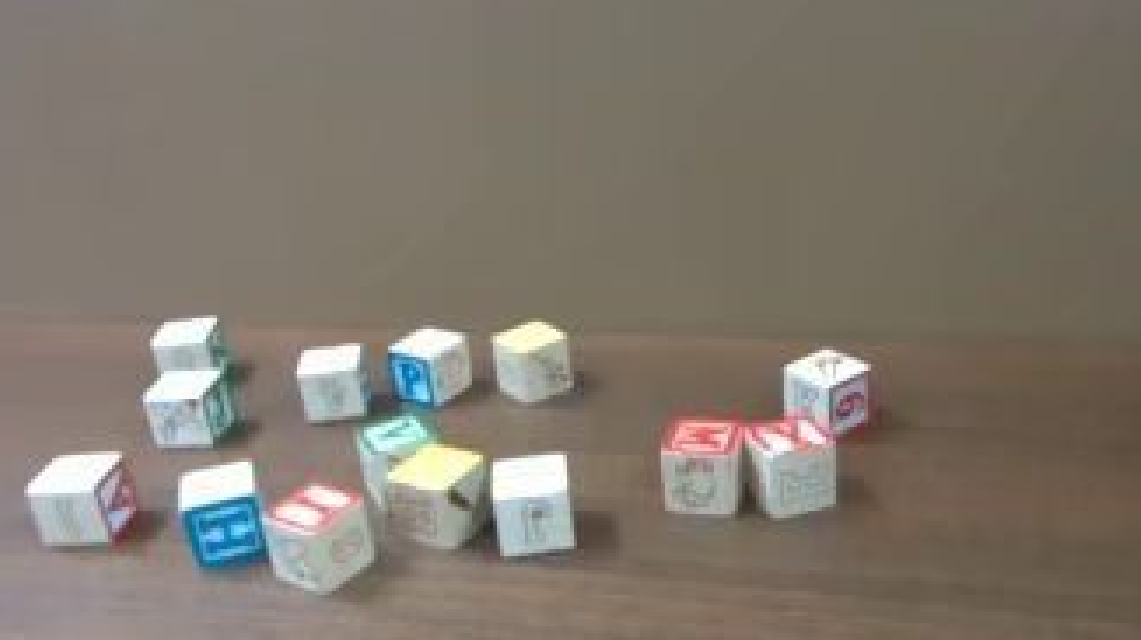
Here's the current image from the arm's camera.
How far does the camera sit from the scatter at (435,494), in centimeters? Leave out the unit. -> 45.8
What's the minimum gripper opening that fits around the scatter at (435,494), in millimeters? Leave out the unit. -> 38
